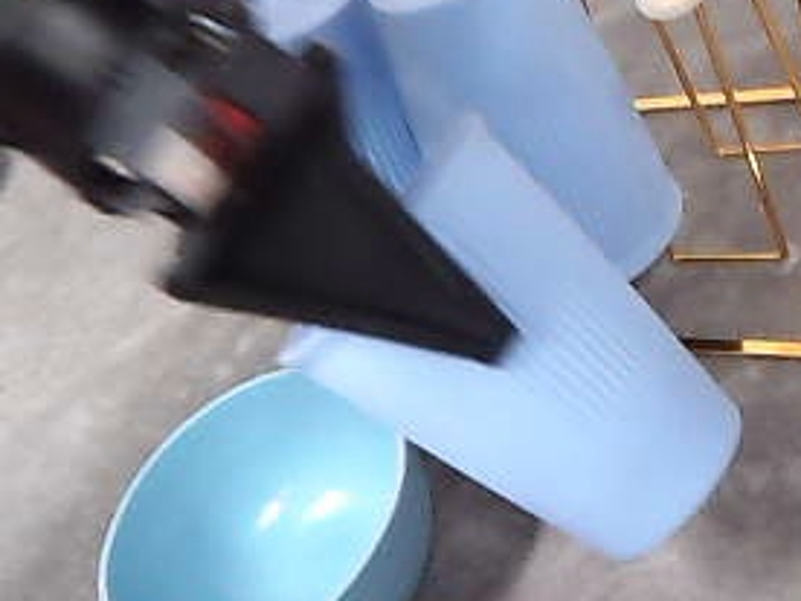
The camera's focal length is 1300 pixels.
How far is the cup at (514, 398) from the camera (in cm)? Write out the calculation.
Actual size ≈ 6.1 cm
Edges: (460, 469), (614, 268)
Apparent size = √((614 - 460)² + (469 - 268)²) = 253 px
Depth = focal length × actual size / apparent size = 1300 × 6.1 / 253 = 31.3 cm
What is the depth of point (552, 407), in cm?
30.4
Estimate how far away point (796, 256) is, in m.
0.469
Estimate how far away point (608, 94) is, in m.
0.414
